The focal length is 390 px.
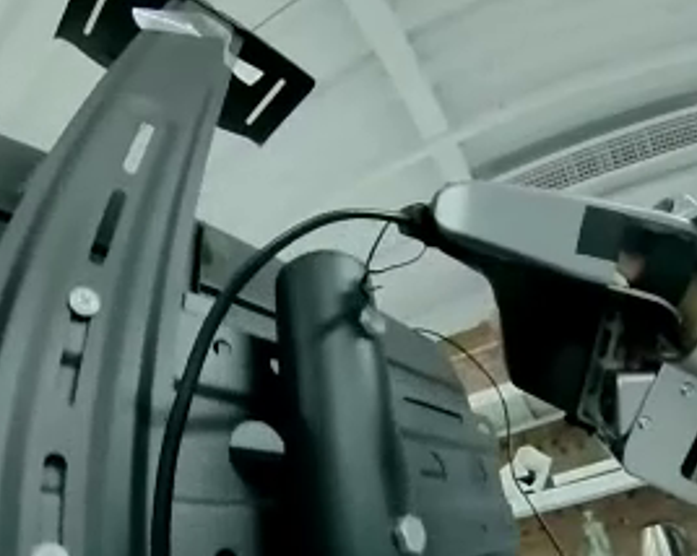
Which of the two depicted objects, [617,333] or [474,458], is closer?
[617,333]

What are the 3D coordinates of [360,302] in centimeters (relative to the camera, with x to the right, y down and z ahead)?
(0.5, 1.1, 17.9)

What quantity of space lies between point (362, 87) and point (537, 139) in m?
0.82

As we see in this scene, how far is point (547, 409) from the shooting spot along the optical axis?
166.2 cm

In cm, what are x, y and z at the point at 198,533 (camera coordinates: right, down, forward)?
(-5.7, 8.6, 11.6)

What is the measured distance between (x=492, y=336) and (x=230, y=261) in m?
2.03

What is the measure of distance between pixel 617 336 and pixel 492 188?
90 mm

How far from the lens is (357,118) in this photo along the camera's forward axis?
1619 millimetres

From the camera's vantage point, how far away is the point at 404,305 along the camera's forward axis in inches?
101.44

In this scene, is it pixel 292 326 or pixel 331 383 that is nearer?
pixel 331 383

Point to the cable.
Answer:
(178, 435)

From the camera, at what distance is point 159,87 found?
244mm

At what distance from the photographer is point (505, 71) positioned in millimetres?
1518

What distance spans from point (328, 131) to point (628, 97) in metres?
1.30

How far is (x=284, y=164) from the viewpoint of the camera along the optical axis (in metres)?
1.75

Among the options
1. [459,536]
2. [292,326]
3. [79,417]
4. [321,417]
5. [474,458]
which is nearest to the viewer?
[79,417]

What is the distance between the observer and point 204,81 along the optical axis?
11.18 inches

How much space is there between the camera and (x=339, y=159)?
69.40 inches
